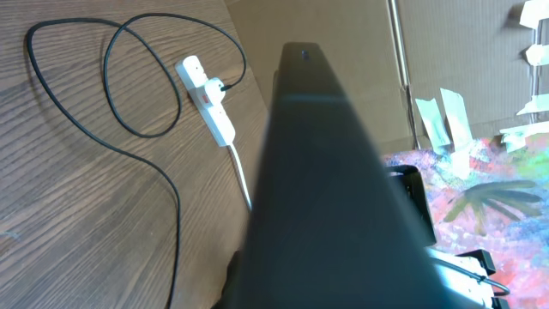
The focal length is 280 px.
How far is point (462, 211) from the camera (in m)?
0.986
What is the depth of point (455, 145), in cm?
86.9
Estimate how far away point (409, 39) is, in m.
0.754
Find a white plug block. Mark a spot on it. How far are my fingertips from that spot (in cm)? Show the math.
Where the fingertips would meet: pixel (272, 253), depth ≈ 9.5 cm
White plug block: pixel (202, 87), depth ≈ 57.0 cm
Forward = object depth − fingertip depth = 57.0 − 9.5 = 47.5 cm
Right of the fingertips ≈ -14.7 cm
Down from the fingertips ≈ -17.3 cm
Straight-line distance = √(forward² + right² + down²) = √(47.5² + (-14.7)² + (-17.3)²) = 52.6 cm
